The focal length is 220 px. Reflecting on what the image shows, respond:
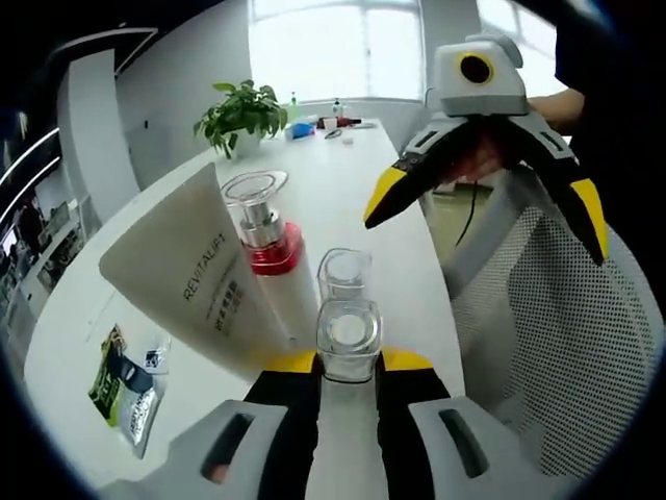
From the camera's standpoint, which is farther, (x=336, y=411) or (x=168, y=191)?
(x=168, y=191)

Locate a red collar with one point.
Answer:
[276, 256]

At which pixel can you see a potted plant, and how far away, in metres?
(241, 109), 0.635 metres

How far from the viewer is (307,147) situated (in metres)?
0.82

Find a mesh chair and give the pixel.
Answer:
(541,344)

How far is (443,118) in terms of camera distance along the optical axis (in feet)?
0.51

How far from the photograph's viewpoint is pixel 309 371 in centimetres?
8.6

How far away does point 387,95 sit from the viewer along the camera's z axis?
176.9 centimetres

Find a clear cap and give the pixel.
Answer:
[349,331]

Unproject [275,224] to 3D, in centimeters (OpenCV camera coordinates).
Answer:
(-3.3, -1.4, 11.3)

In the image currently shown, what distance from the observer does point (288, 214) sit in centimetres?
40.4

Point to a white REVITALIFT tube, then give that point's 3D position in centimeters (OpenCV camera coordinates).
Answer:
(198, 294), at (-4.5, 1.4, 6.0)

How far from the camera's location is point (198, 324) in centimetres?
5.9

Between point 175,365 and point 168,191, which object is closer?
point 175,365

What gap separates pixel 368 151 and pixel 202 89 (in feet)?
7.98

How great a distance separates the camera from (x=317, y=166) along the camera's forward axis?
0.61m

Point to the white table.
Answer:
(343, 182)

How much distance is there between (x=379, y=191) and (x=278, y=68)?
242.8 cm

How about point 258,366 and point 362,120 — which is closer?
point 258,366

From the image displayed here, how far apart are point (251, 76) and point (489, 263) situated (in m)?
2.57

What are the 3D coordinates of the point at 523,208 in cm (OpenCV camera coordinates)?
(19.7, -4.4, 16.8)

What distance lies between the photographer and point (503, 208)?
19.6 cm

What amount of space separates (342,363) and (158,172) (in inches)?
142.64
